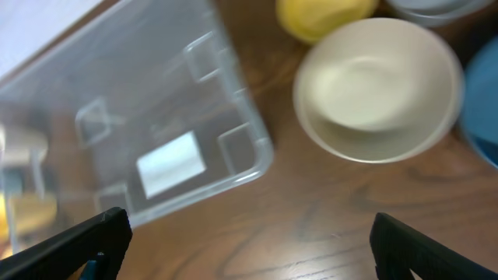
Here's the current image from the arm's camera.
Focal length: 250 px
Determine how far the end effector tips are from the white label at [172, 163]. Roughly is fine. 358 mm
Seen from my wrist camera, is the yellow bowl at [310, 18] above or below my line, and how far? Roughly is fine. up: 80 mm
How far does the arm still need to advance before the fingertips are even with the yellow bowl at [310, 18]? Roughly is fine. 345 mm
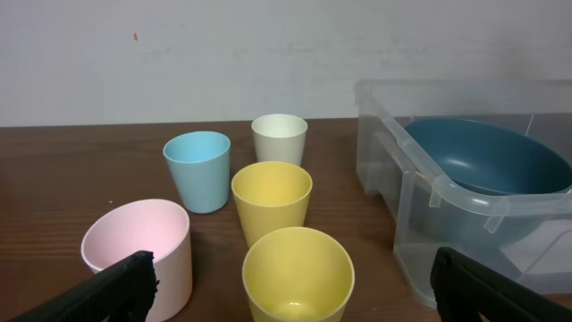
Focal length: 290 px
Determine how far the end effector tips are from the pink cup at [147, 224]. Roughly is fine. 207 mm
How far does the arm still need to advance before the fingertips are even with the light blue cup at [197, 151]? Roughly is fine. 262 mm
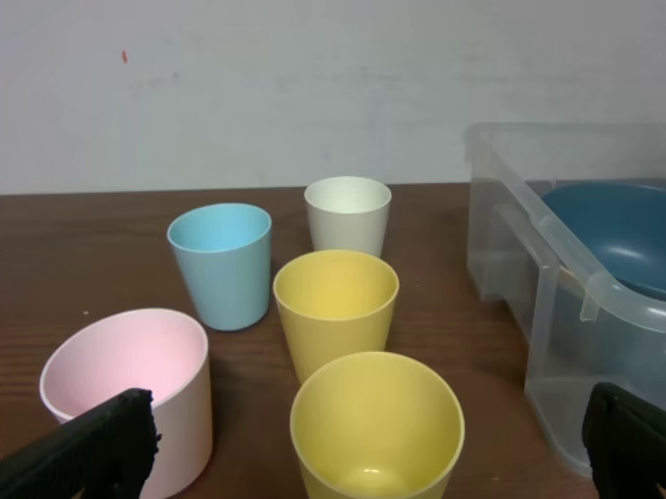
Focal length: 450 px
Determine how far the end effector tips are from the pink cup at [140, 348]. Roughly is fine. 208 mm
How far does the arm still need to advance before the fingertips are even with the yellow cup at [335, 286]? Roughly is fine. 204 mm
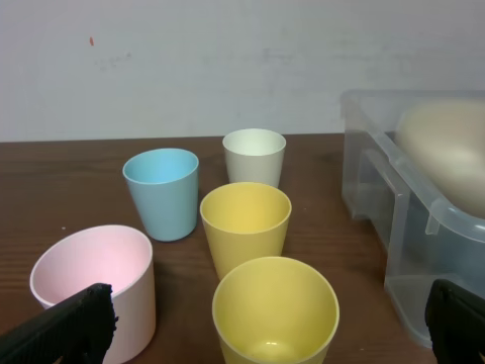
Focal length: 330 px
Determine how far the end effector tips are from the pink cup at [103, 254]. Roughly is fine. 207 mm
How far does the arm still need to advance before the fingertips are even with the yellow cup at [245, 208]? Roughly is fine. 203 mm
